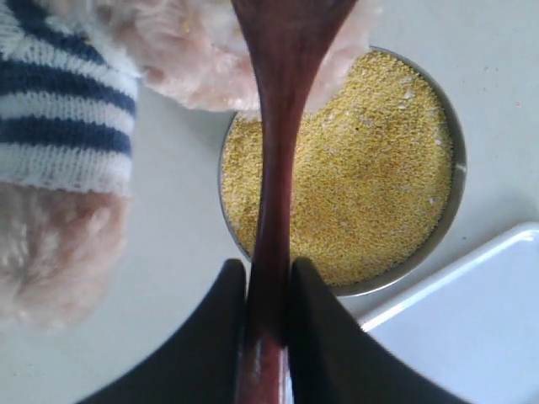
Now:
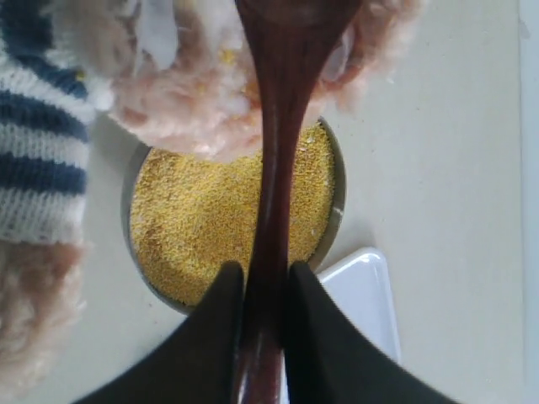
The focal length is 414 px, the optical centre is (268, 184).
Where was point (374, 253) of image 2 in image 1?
[537, 229]
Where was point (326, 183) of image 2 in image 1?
[438, 142]
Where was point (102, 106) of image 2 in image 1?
[128, 71]
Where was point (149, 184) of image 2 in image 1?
[237, 162]
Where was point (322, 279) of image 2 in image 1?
[471, 263]
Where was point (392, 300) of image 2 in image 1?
out of view
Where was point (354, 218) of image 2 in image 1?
[507, 186]
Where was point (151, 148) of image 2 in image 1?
[229, 127]
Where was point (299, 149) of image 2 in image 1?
[397, 108]
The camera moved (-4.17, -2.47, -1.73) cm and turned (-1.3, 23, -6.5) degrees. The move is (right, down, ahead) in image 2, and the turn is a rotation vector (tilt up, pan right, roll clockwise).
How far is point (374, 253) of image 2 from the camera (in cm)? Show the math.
In image 1: (537, 229)
Lens distortion: small
Corrected for the turn = (537, 229) rotated by (1.3, -23, 6.5) degrees = (336, 231)
Shift in x = 336 - 374 = -38 px
Pixels from centre = 336 - 268 = 68 px
Depth = (focal length * move right - pixels from centre * move ahead) / shift = (414 * (-4.17) - 68 * (-1.73)) / (-38) = (-1726.38 - (-117.64)) / (-38) = -1608.74 / (-38) = 42.3 cm
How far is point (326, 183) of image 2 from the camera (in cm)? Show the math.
In image 1: (438, 142)
Lens distortion: small
Corrected for the turn = (438, 142) rotated by (1.3, -23, 6.5) degrees = (267, 145)
Shift in x = 267 - 326 = -59 px
Pixels from centre = 267 - 268 = -1 px
Depth = (focal length * move right - pixels from centre * move ahead) / shift = (414 * (-4.17) - (-1) * (-1.73)) / (-59) = (-1726.38 - 1.73) / (-59) = -1728.11 / (-59) = 29.3 cm
